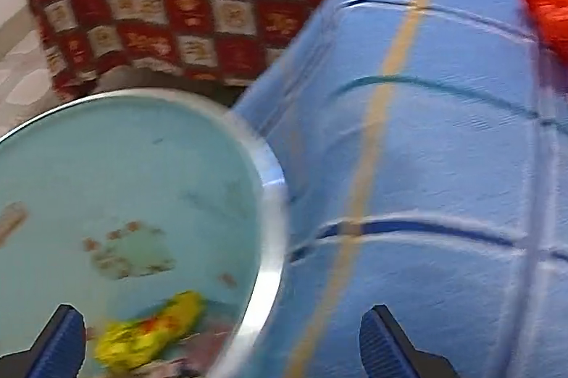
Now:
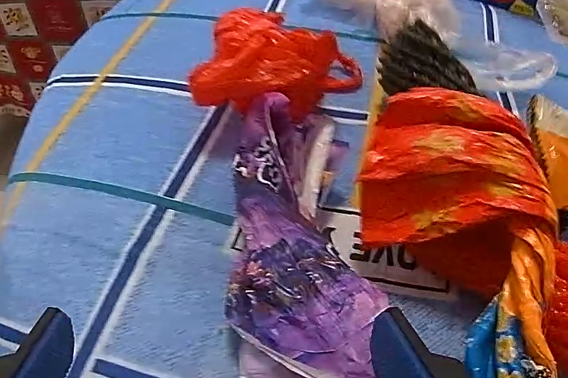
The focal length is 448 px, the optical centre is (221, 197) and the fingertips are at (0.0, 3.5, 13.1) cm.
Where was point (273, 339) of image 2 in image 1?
out of view
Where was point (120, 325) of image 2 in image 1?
[557, 216]
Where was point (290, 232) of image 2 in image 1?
out of view
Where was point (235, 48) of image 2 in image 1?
[561, 0]
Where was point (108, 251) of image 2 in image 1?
[512, 151]
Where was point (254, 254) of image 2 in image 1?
out of view
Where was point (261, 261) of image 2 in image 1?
out of view
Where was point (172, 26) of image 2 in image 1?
out of view
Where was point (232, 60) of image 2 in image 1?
out of view
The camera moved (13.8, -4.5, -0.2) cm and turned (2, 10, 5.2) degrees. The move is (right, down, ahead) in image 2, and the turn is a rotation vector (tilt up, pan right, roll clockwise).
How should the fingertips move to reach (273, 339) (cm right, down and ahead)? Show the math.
Same point in image 1: out of view, so can't triangulate
Depth by eye ≈ 12.7 cm
Right of the camera ≈ 1.5 cm
Down from the camera ≈ 4.2 cm
Offset = (right, down, depth) - fingertips = (1.5, 4.2, 12.7) - (0.0, 3.5, 13.1) = (1.5, 0.7, -0.4) cm
Between the fingers? yes
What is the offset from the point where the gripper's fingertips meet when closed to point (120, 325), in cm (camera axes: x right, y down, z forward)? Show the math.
Same point in image 1: (557, 216)
Lens distortion: too large to triangulate
Depth by eye ≈ 15.6 cm
Right of the camera ≈ -3.7 cm
Down from the camera ≈ 4.7 cm
Offset = (right, down, depth) - fingertips = (-3.7, 4.7, 15.6) - (0.0, 3.5, 13.1) = (-3.7, 1.2, 2.5) cm
Between the fingers? no
